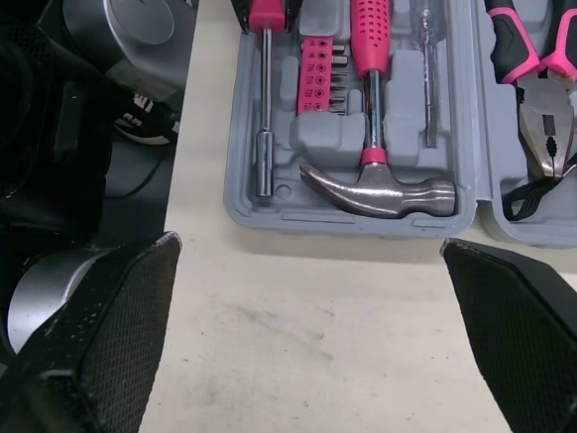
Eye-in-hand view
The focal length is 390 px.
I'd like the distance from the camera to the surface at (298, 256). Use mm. roughly 197 mm
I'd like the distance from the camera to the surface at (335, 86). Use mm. roughly 212 mm
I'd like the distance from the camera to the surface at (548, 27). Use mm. roughly 216 mm
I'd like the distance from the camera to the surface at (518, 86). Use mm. roughly 204 mm
